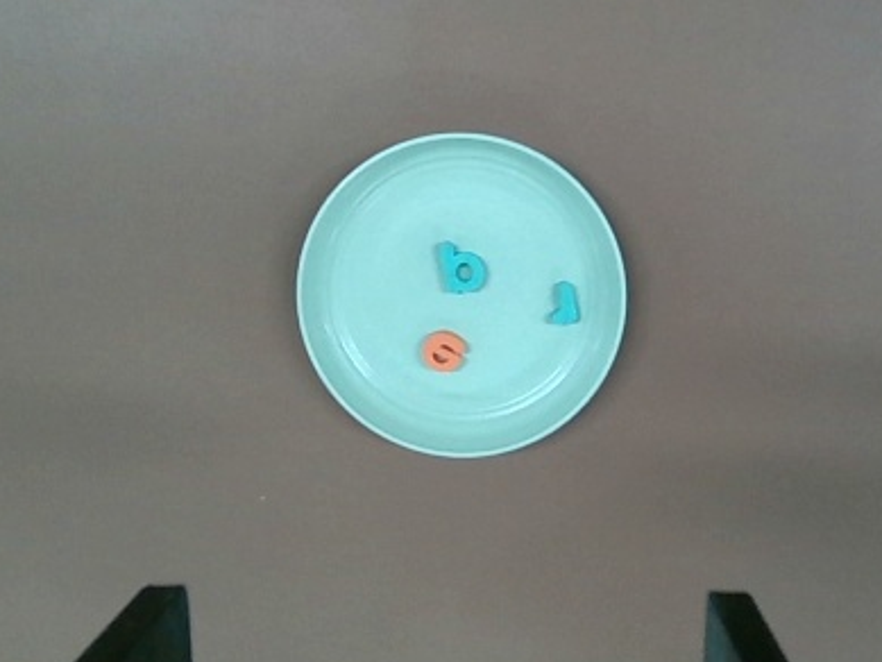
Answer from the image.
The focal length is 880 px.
lateral correction for the green plate @ [368, 230]:
Left.
the green plate @ [368, 230] forward distance from tips along the gripper's pointing direction:
384 mm.
